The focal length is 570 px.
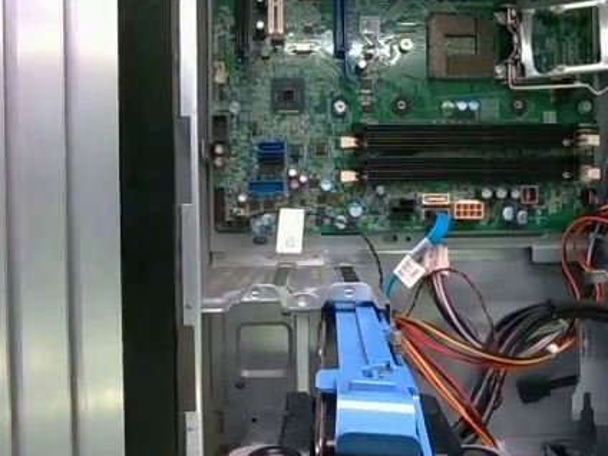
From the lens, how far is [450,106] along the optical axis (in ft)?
1.155

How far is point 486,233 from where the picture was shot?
36.2cm

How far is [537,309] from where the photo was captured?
1.063 ft

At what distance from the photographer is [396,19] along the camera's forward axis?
349 millimetres

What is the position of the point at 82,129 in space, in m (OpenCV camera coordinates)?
(-0.146, -0.065, 0.377)

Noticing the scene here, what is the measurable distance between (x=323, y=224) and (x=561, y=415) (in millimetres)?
206

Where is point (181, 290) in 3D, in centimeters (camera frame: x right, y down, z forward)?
(-4.4, 2.2, 21.0)

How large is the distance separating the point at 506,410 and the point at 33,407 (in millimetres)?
315

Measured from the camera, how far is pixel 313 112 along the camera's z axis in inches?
13.92

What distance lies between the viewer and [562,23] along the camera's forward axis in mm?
345

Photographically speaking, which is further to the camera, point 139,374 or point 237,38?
point 237,38

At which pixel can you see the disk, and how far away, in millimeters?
[376, 415], 119 millimeters

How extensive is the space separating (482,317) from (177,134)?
249mm

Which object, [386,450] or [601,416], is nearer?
[386,450]

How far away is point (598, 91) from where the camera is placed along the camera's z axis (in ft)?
1.127

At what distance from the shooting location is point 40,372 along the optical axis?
0.387m

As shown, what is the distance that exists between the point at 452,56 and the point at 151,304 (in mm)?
245

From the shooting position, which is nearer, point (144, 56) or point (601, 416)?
point (144, 56)
